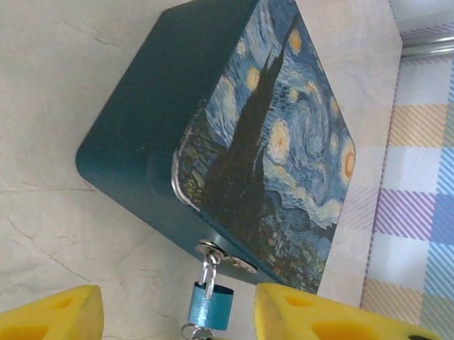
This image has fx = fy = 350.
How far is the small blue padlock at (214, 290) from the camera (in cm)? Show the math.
Physical size ≈ 2.5 cm
Edges: (193, 287), (233, 294)
Size in pixels = √((233 - 193)² + (294 - 287)²) = 41 px
Depth = focal length × physical size / size in pixels = 350 × 2.5 / 41 = 21.3 cm
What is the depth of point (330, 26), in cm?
41.2
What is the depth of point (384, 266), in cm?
64.6
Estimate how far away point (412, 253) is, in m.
0.62
